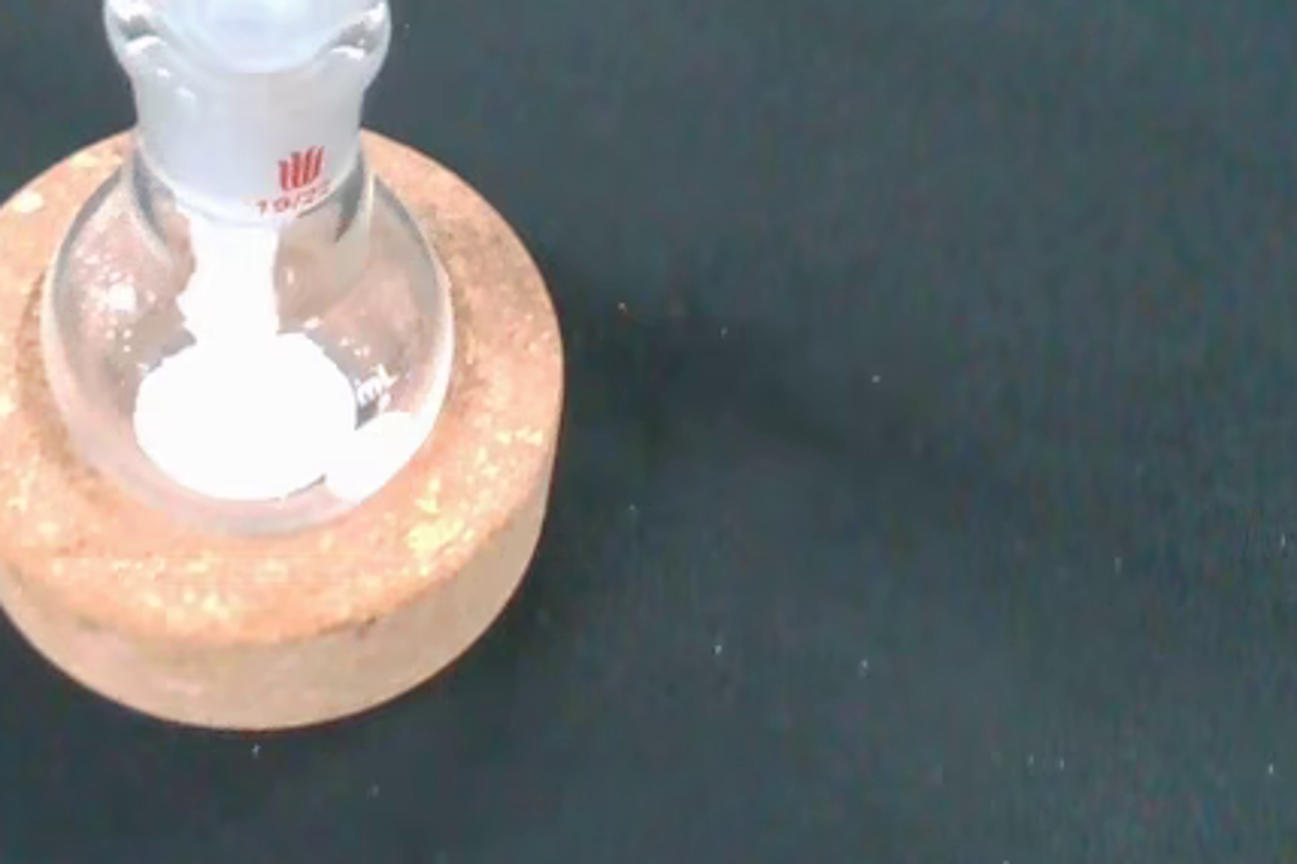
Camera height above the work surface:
231 millimetres
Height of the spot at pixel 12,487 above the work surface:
30 millimetres
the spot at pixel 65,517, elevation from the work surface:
30 millimetres
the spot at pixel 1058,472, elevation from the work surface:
0 millimetres
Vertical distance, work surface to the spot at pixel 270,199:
71 millimetres
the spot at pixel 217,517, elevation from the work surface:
31 millimetres
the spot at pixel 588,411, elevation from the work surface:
0 millimetres
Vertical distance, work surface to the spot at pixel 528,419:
30 millimetres
